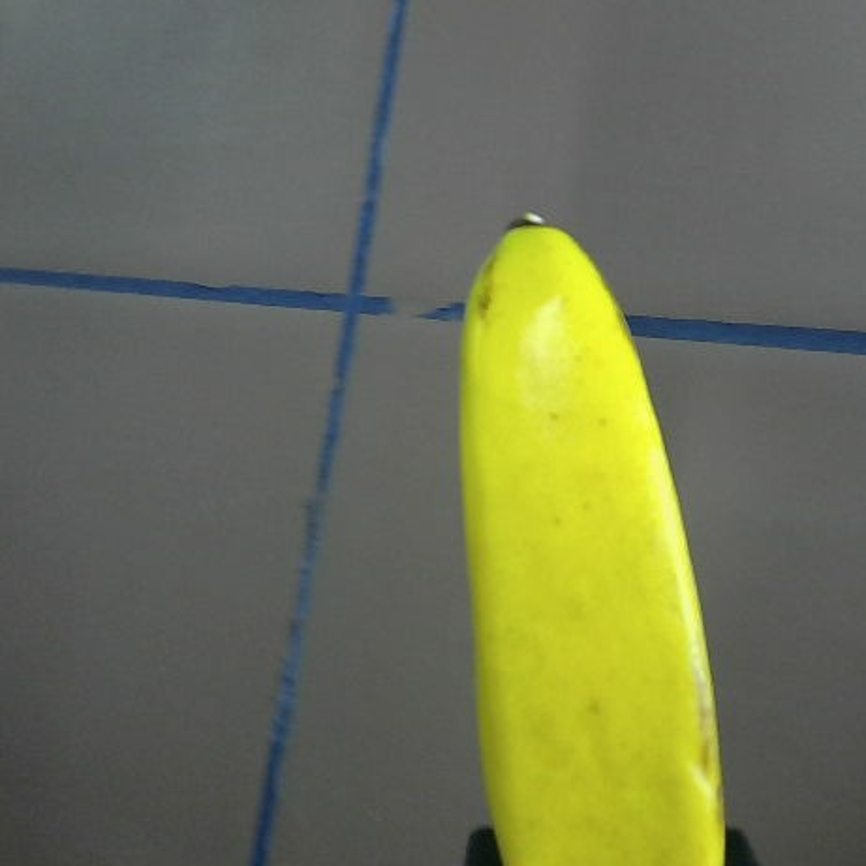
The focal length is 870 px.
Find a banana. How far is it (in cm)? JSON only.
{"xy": [594, 692], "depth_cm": 12.3}
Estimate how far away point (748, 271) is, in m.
0.407
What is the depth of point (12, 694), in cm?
54.6
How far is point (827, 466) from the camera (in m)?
0.379
